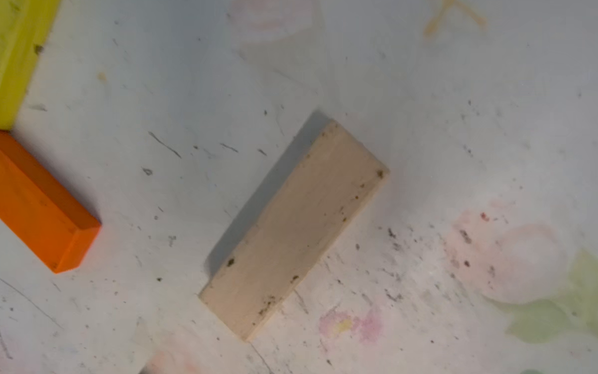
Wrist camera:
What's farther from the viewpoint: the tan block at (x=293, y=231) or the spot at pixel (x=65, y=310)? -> spot at pixel (x=65, y=310)
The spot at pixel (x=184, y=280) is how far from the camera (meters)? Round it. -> 0.16
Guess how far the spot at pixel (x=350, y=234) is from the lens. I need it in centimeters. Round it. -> 14
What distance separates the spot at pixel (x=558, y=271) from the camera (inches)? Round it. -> 5
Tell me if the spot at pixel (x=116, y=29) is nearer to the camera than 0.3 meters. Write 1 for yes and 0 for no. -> 1
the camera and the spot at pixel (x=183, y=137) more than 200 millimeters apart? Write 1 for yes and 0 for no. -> 0
